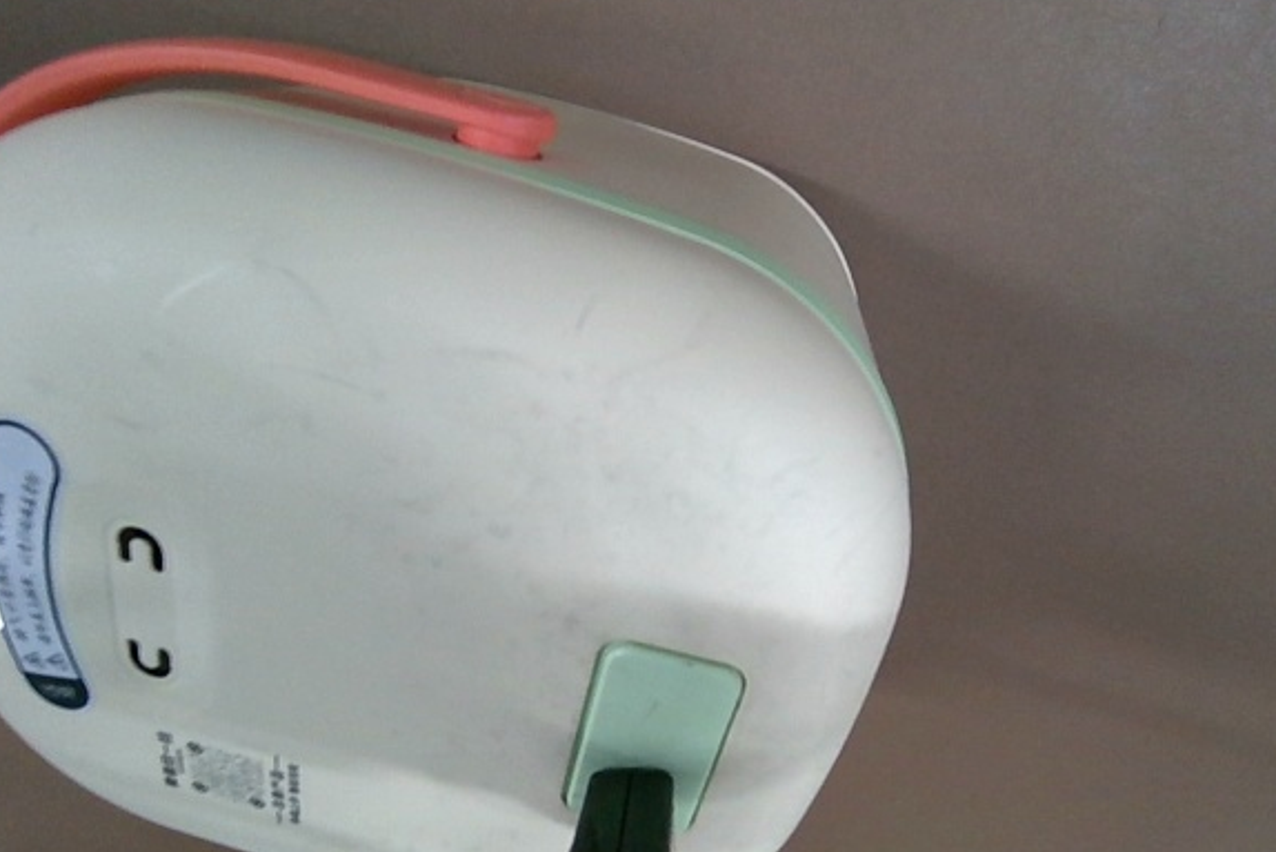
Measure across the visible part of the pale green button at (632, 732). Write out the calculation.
True size ≈ 2.5 cm
Endpoints: (583, 720), (719, 754)
Size in the image = √((719 - 583)² + (754 - 720)²) = 140 px
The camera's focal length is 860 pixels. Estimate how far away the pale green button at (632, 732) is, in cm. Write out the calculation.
Depth = focal length · true size / size in the image = 860 · 2.5 / 140 = 15.4 cm
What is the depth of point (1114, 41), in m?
0.25
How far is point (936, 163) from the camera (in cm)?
27.0
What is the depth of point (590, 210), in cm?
13.3
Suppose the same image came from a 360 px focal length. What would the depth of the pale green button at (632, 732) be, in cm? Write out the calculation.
Depth = focal length · true size / size in the image = 360 · 2.5 / 140 = 6.4 cm
